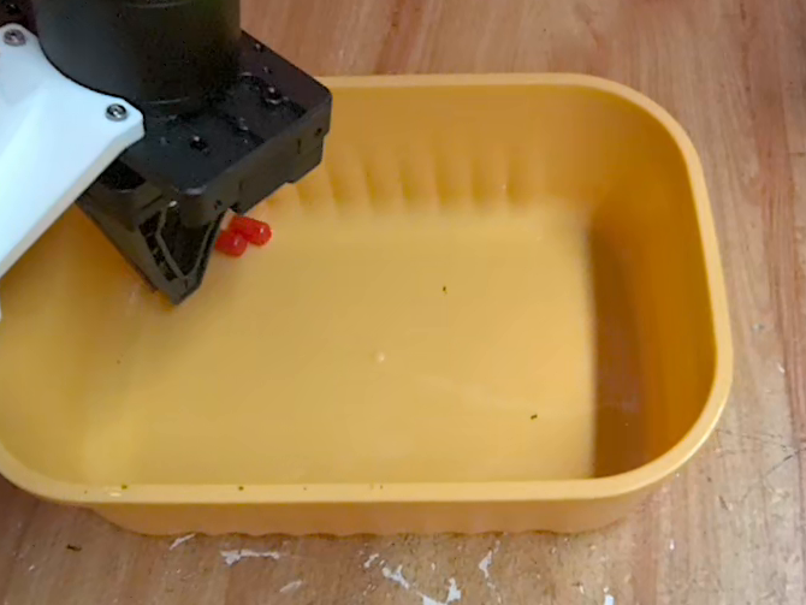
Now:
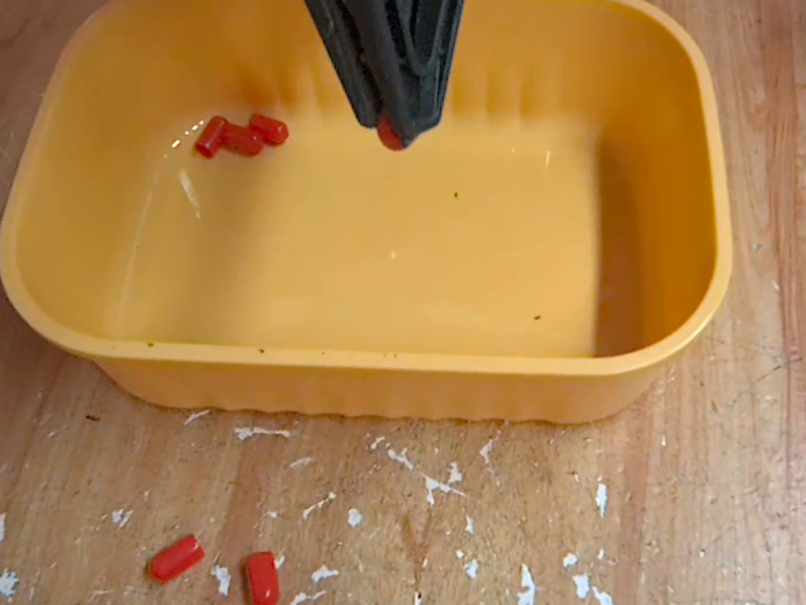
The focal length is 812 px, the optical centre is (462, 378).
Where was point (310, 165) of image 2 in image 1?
[294, 265]
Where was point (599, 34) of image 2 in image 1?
[582, 120]
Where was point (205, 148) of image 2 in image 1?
hidden
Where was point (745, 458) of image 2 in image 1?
[758, 559]
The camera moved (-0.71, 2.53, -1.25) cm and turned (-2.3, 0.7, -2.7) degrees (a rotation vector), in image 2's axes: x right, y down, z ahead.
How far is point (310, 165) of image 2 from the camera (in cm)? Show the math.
In image 1: (294, 265)
Lens distortion: small, but non-square pixels can throw off triangulation
Depth ~ 36.3 cm
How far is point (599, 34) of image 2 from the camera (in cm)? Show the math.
In image 1: (582, 120)
Lens distortion: small, but non-square pixels can throw off triangulation
Depth ~ 33.3 cm
